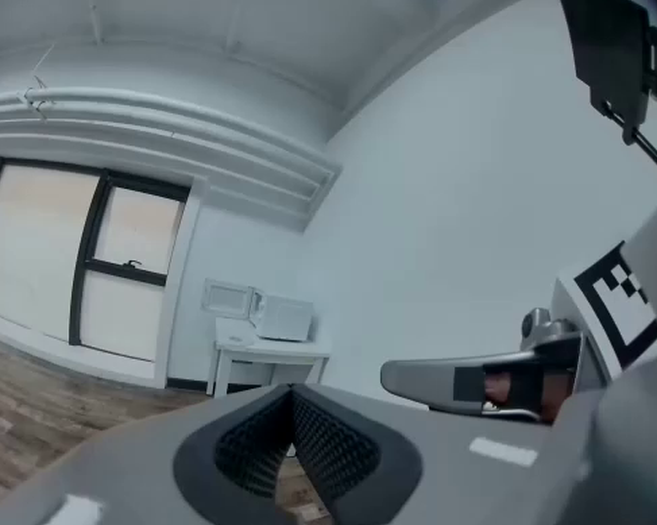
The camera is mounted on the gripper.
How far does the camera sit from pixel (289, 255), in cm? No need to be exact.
180 cm
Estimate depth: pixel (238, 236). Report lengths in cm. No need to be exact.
158 cm
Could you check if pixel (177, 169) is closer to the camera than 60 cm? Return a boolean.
false
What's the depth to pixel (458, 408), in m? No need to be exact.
0.10 m
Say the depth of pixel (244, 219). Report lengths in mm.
1620 mm
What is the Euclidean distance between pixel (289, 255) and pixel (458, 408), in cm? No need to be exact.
177 cm
